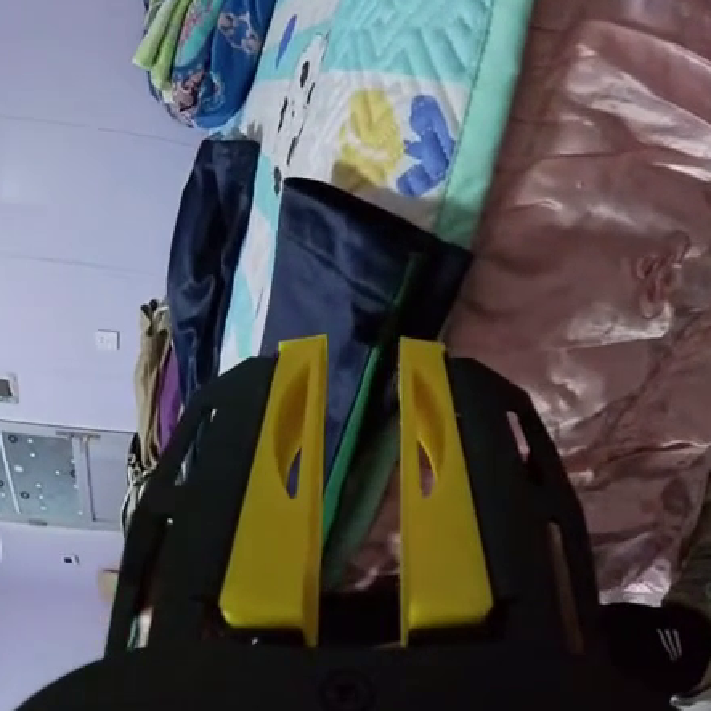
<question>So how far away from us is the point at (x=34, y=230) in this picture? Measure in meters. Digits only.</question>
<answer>1.54</answer>
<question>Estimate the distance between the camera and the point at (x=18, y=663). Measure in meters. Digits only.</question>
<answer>2.11</answer>
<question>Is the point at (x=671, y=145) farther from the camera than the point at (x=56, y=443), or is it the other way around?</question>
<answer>point at (x=56, y=443)</answer>
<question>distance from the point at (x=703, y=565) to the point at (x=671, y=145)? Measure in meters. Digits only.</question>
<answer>0.48</answer>
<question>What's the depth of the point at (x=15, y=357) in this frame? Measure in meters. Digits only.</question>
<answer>1.77</answer>
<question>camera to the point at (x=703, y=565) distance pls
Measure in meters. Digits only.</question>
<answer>0.39</answer>
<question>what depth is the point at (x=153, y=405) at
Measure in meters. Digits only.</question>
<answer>0.98</answer>
